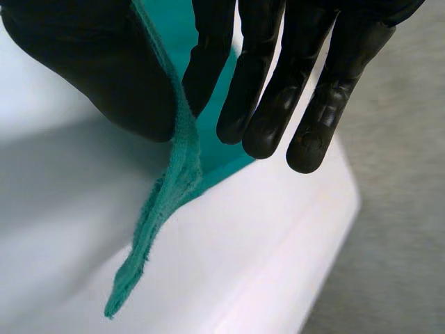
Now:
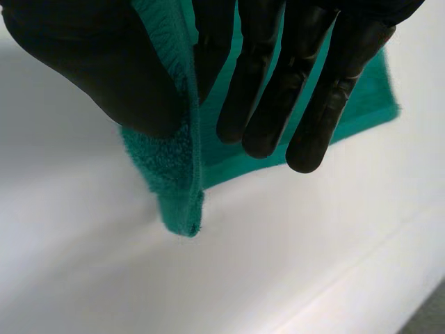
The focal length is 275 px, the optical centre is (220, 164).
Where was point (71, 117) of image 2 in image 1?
out of view
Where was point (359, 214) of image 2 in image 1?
[233, 250]
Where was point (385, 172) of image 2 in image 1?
[249, 208]
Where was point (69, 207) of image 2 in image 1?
out of view
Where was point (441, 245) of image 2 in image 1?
[312, 253]
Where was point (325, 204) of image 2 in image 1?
[198, 250]
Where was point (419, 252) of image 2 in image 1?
[295, 266]
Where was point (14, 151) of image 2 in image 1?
out of view
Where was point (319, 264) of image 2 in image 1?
[205, 306]
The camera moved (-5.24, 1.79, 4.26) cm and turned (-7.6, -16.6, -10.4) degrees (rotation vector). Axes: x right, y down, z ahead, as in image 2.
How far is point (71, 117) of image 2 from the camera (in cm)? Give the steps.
In image 1: out of view, so can't triangulate
Depth ~ 17.4 cm
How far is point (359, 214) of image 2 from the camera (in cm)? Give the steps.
In image 1: (233, 250)
Lens distortion: small
With the camera's turn undone = (233, 250) rotated by (7.6, 16.6, 10.4) degrees = (301, 223)
Shift in x = 301 - 359 = -58 px
Pixels from centre = 301 - 220 = 81 px
Depth = (focal length * move right - pixels from centre * move ahead) / shift = (275 * (-5.24) - 81 * 4.26) / (-58) = (-1441 - 345.06) / (-58) = -1786.06 / (-58) = 30.8 cm
